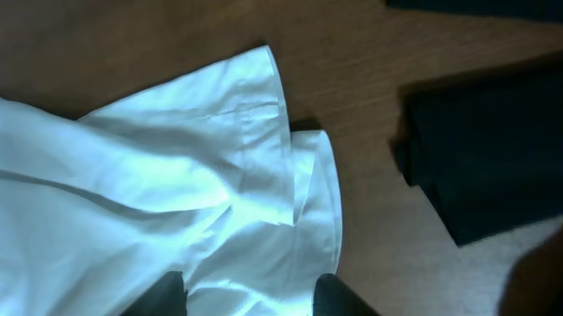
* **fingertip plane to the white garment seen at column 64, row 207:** 16.6 centimetres
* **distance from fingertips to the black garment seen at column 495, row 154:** 17.0 centimetres
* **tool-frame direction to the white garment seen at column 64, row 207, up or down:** down
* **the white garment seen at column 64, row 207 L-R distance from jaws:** left 14.9 centimetres
